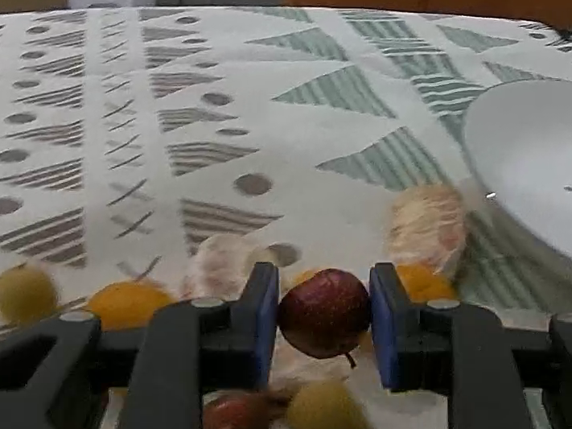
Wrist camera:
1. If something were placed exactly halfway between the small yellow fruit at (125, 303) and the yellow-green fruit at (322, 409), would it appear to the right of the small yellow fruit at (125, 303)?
Yes.
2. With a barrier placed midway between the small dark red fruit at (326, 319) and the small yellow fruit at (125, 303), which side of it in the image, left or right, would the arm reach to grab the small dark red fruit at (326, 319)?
Right.
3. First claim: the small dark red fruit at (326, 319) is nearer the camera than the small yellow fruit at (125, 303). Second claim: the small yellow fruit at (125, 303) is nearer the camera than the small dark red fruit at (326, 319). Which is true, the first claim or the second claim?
The first claim.
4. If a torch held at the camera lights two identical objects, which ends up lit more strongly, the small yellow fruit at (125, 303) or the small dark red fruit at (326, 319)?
The small dark red fruit.
